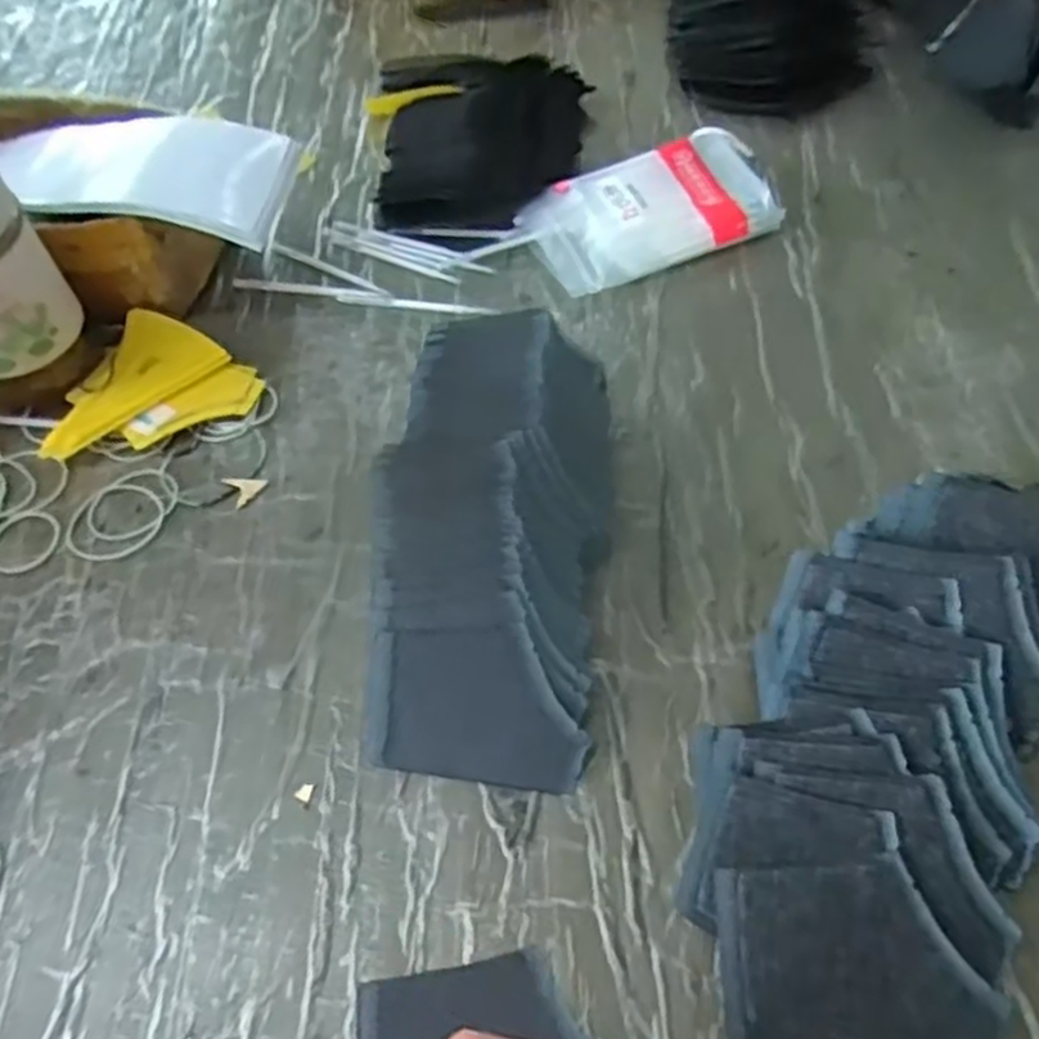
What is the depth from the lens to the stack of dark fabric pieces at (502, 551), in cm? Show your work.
Opposite edges: (511, 313), (469, 780)
Physical span across the line of sight ≈ 25.1 cm
Span in the image = √((511 − 469)² + (780 − 313)²) = 469 px
Focal length ≈ 870 px
Distance = focal length × physical span ÷ span in the image = 870 × 25.1 ÷ 469 = 46.6 cm
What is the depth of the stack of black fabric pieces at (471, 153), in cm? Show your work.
Opposite edges: (385, 142), (582, 142)
Physical span across the line of sight ≈ 15.4 cm
Span in the image = 582 − 385 = 197 px
Distance = focal length × physical span ÷ span in the image = 870 × 15.4 ÷ 197 = 68.0 cm
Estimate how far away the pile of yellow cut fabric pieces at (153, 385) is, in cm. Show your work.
Opposite edges: (161, 313), (55, 460)
Physical span across the line of sight ≈ 11.8 cm
Span in the image = √((161 − 55)² + (460 − 313)²) = 181 px
Distance = focal length × physical span ÷ span in the image = 870 × 11.8 ÷ 181 = 56.7 cm
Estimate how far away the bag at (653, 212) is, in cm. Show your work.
Opposite edges: (540, 260), (760, 172)
Physical span across the line of sight ≈ 16.8 cm
Span in the image = √((760 − 540)² + (260 − 172)²) = 237 px
Distance = focal length × physical span ÷ span in the image = 870 × 16.8 ÷ 237 = 61.7 cm
